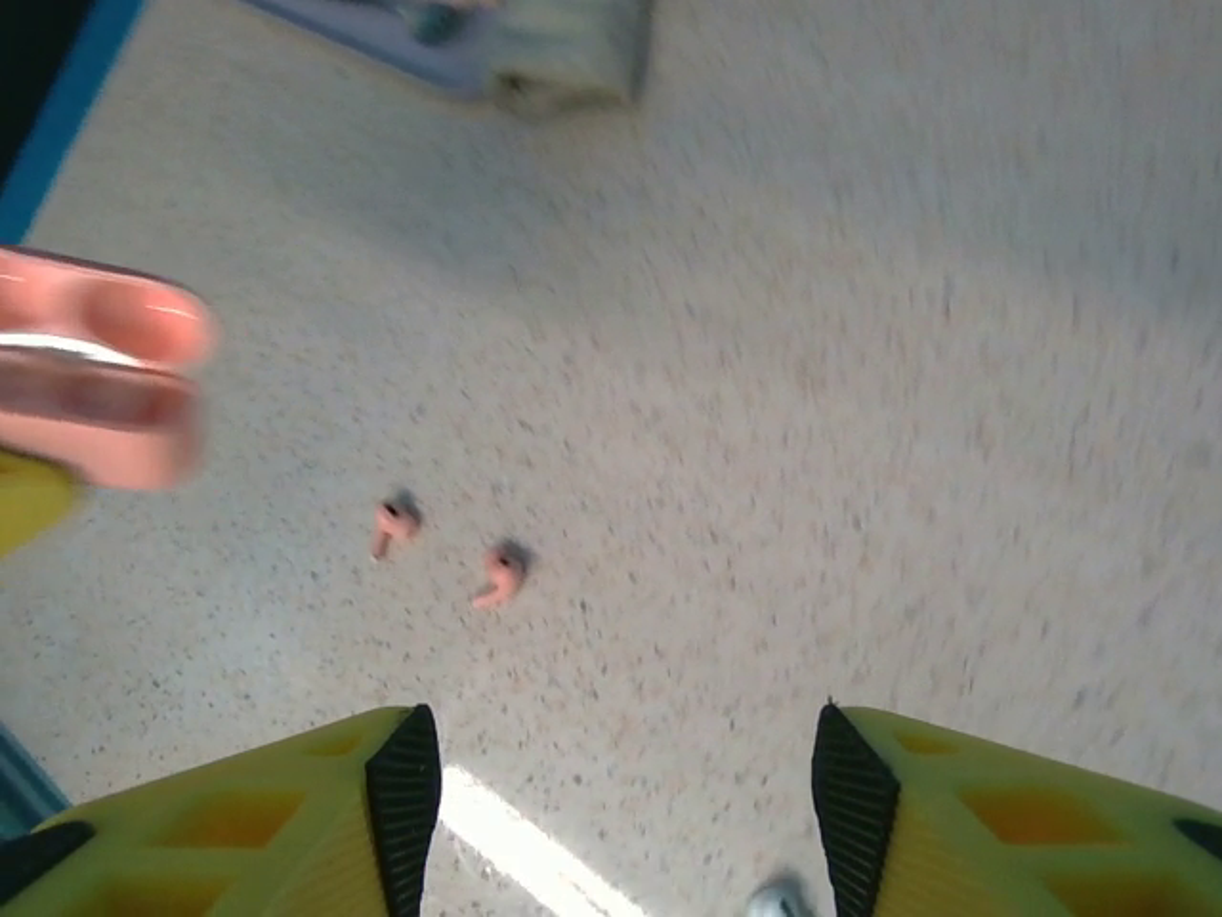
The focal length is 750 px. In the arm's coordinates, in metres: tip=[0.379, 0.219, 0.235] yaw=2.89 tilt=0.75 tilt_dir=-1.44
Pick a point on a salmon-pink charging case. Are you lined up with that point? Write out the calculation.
Salmon-pink charging case: at (104, 342)
Spot straight below the gripper: (811, 671)
Gap right in the picture ≈ -0.132 m
Gap up in the picture ≈ 0.081 m
Picture right, in the arm's axes = (cos(yaw), sin(yaw)) = (cos(2.89), sin(2.89)) = (-0.969, 0.249)
Picture up, in the arm's axes = (-sin(yaw), cos(yaw)) = (-0.249, -0.969)
Move = gap right × picture right + gap up × picture up = -0.132 × (-0.969, 0.249) + 0.081 × (-0.249, -0.969) = (0.108, -0.111) m
New position = tip + move = (0.379, 0.219) + (0.108, -0.111) = (0.487, 0.108) m
Length of the move = √(0.108² + (-0.111)²) = 0.155 m
Lined up (within 0.02 m)? 0.155 ≥ 0.02, so no
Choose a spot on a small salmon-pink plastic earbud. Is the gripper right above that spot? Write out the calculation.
Small salmon-pink plastic earbud: at (506, 572)
Spot straight below the gripper: (811, 671)
Gap right in the picture ≈ -0.130 m
Gap up in the picture ≈ 0.044 m
Picture right, in the arm's axes = (cos(yaw), sin(yaw)) = (cos(2.89), sin(2.89)) = (-0.969, 0.249)
Picture up, in the arm's axes = (-sin(yaw), cos(yaw)) = (-0.249, -0.969)
Move = gap right × picture right + gap up × picture up = -0.130 × (-0.969, 0.249) + 0.044 × (-0.249, -0.969) = (0.115, -0.075) m
New position = tip + move = (0.379, 0.219) + (0.115, -0.075) = (0.494, 0.144) m
Length of the move = √(0.115² + (-0.075)²) = 0.137 m
Lined up (within 0.02 m)? 0.137 ≥ 0.02, so no
